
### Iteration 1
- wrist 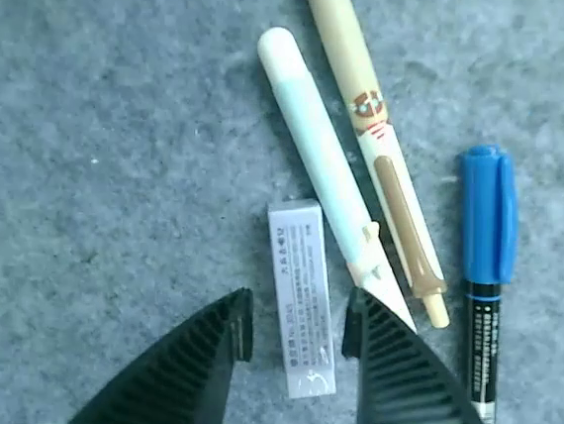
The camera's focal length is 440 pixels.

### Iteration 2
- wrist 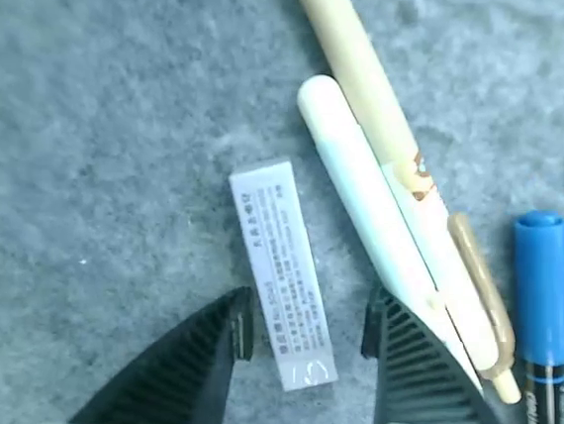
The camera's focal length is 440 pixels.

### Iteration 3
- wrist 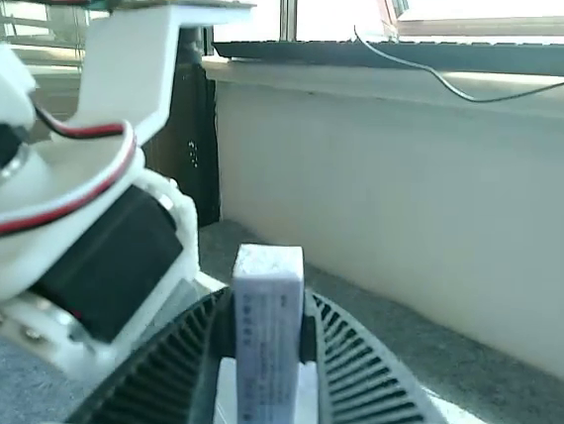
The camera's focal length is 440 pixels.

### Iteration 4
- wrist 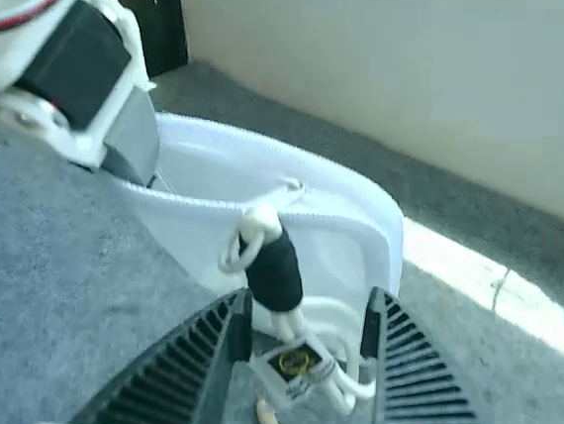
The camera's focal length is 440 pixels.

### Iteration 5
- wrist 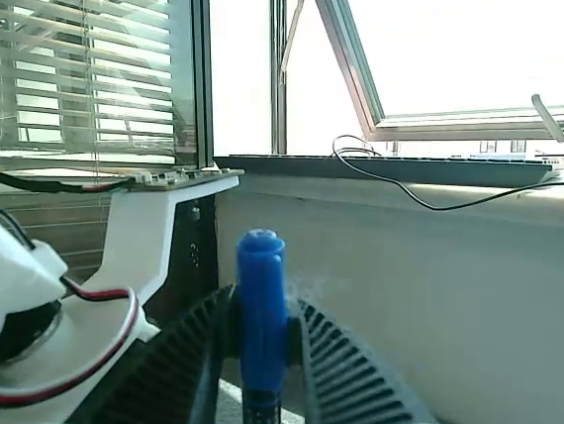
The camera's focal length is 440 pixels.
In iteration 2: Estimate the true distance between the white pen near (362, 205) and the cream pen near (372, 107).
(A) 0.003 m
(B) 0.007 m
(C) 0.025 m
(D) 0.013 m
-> (C)
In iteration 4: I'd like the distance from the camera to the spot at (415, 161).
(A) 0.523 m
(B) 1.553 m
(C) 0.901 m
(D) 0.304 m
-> (A)
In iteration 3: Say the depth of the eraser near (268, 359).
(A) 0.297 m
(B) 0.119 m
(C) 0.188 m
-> (B)
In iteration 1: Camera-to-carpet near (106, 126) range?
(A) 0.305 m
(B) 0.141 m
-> (B)
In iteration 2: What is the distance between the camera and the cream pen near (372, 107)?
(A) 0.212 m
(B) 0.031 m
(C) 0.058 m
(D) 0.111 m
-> (D)
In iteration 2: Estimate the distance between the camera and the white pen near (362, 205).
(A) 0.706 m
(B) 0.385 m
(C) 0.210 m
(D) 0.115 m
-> (D)
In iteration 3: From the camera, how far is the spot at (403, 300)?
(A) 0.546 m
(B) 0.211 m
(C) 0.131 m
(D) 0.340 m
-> (A)
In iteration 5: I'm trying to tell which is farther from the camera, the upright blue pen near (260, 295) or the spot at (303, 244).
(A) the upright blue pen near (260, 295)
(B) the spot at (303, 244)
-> (B)
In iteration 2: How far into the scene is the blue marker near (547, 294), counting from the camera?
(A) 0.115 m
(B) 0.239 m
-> (A)
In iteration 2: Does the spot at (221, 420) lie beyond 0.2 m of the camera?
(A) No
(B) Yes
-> (A)
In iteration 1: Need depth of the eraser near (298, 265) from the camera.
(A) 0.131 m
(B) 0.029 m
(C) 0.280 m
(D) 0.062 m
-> (A)
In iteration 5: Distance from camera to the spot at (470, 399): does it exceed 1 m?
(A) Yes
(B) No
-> (B)
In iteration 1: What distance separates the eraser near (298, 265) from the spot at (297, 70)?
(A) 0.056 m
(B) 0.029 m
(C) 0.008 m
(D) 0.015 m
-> (A)
